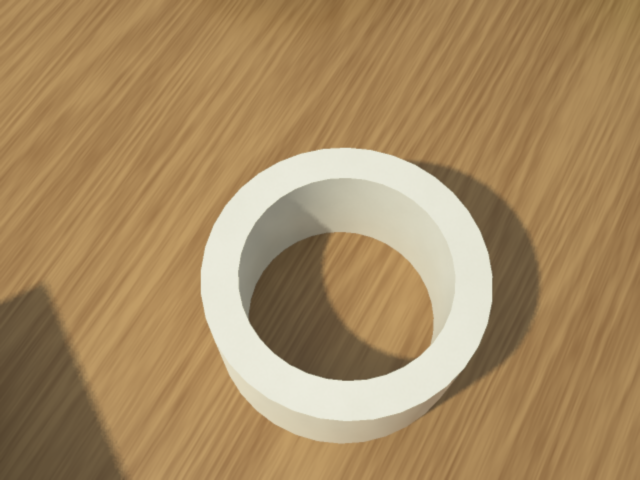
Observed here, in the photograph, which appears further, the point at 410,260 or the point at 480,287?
the point at 410,260

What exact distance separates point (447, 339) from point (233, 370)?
0.073m

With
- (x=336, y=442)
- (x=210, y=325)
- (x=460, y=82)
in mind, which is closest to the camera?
(x=210, y=325)

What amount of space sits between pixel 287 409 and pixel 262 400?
14 mm

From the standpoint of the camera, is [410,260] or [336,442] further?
[410,260]

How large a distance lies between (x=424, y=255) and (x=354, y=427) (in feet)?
0.256

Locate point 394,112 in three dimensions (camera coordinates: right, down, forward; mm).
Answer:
(35, -59, 337)

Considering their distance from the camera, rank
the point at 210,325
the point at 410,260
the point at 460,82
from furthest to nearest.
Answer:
the point at 460,82
the point at 410,260
the point at 210,325

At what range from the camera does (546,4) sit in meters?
0.365

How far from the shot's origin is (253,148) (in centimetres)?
32.8

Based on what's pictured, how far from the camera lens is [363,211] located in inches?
11.48

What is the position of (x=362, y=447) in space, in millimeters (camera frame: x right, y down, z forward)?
(16, 79, 275)

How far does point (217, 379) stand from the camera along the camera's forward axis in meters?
0.285

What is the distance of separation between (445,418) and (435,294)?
48 mm

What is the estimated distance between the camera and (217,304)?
0.812ft

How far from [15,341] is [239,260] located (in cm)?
10.6

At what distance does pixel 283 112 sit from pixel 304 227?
0.066 metres

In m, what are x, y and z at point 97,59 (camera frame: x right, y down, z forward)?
(-0.107, -0.087, 0.347)

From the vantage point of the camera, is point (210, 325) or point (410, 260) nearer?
point (210, 325)

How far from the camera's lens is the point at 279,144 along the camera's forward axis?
0.329 m

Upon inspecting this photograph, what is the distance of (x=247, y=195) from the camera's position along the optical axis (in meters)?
0.265

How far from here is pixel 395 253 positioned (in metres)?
0.308

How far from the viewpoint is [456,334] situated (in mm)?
244
